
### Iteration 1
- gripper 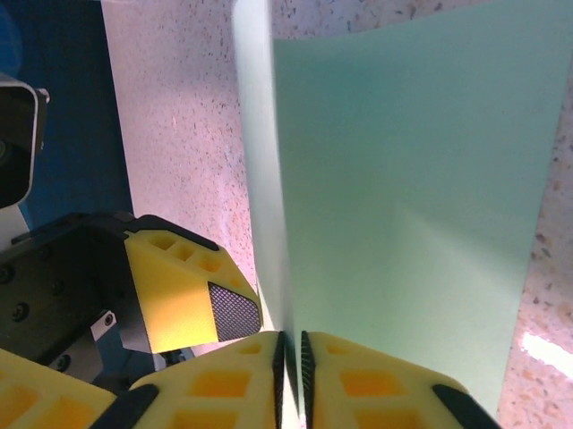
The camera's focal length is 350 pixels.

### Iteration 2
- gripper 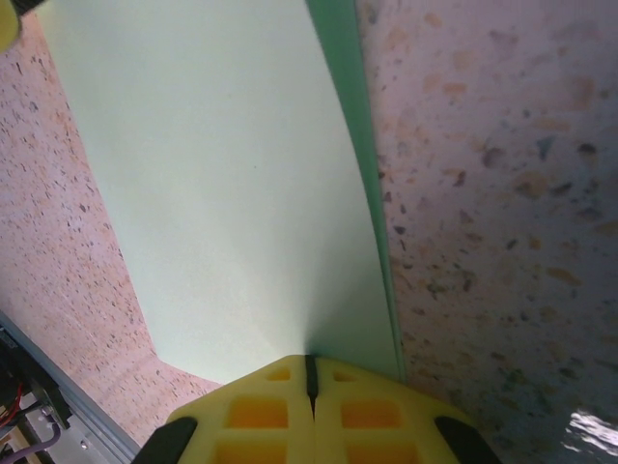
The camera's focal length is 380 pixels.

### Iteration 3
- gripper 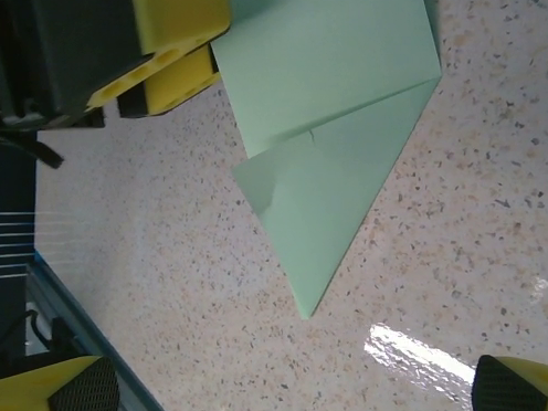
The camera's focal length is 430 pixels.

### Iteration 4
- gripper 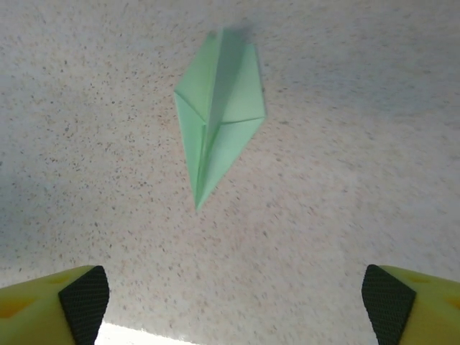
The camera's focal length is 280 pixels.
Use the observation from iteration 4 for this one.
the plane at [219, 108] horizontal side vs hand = left
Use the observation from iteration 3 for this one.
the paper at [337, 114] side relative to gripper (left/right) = right
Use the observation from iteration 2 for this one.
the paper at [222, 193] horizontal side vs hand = left
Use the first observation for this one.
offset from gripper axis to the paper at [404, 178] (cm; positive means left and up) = [-4, +3]
